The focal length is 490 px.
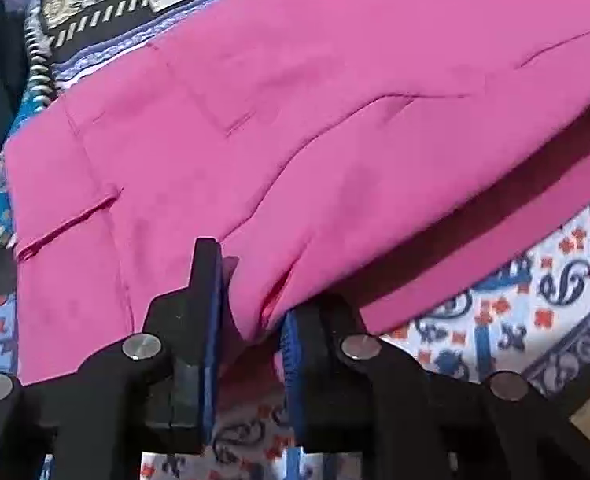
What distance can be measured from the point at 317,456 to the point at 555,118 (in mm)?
106

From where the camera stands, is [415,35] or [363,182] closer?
[363,182]

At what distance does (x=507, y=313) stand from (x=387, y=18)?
144 mm

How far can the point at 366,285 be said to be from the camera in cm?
12.0

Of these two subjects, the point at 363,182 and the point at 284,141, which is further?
the point at 284,141

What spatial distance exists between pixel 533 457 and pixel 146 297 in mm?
112

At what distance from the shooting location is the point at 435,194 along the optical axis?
0.116 m

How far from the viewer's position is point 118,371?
7.6cm

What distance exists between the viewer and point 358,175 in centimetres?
12.8

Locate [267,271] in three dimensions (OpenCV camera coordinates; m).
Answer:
(-0.006, 0.007, 0.111)

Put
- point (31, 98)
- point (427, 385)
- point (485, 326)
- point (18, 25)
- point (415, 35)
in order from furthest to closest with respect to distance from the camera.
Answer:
point (18, 25) > point (31, 98) > point (415, 35) > point (485, 326) > point (427, 385)

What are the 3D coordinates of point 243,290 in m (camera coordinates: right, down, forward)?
(-0.012, 0.012, 0.111)

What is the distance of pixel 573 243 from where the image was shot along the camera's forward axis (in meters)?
0.111

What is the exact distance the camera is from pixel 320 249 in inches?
4.37

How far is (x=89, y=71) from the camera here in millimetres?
287

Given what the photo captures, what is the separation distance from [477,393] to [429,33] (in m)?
0.152

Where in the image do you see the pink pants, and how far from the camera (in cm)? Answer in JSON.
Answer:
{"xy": [323, 99], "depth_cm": 17.2}

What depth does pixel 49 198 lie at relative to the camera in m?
0.186
